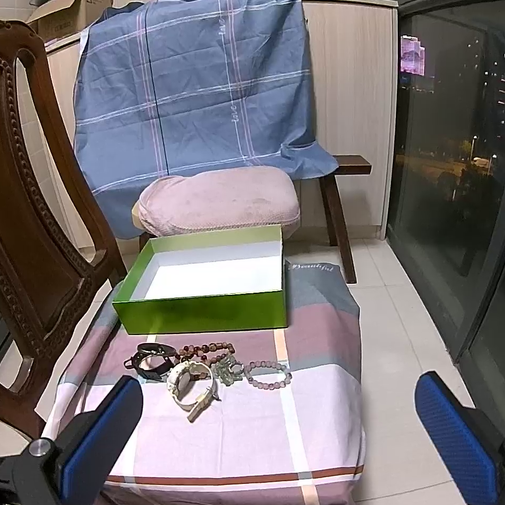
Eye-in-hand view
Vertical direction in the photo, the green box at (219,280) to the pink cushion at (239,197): up.
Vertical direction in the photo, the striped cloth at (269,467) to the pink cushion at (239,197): up.
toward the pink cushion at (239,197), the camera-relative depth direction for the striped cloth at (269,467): farther
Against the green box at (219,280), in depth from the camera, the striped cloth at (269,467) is closer.
